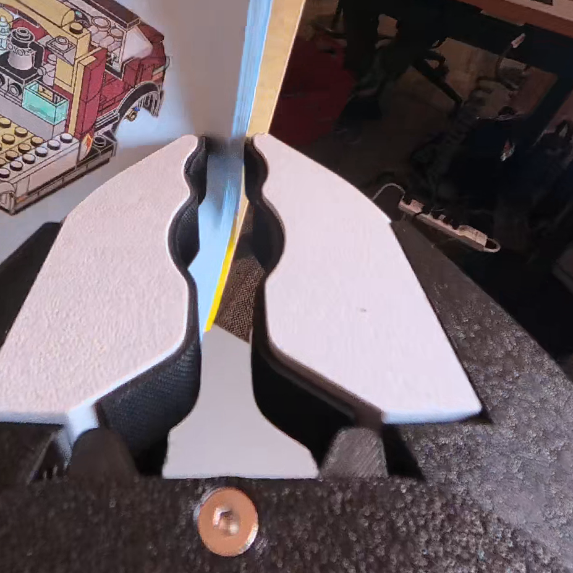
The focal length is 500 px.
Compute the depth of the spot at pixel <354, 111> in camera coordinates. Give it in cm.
~195.7 cm
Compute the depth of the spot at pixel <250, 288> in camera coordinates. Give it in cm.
~134.3 cm
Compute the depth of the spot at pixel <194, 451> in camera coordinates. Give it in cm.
~32.9 cm
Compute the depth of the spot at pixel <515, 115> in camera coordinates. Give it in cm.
~159.5 cm
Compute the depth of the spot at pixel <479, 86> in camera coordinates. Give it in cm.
~122.0 cm
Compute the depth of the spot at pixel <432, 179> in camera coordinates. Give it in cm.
~164.8 cm
